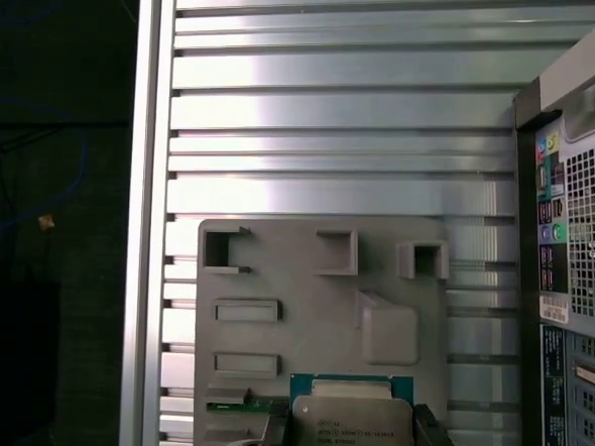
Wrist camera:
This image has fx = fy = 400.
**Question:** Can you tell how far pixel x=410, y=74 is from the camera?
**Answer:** 36.2 cm

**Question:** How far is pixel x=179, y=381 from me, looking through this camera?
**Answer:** 35.4 cm

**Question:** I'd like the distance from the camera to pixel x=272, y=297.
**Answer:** 34.8 cm

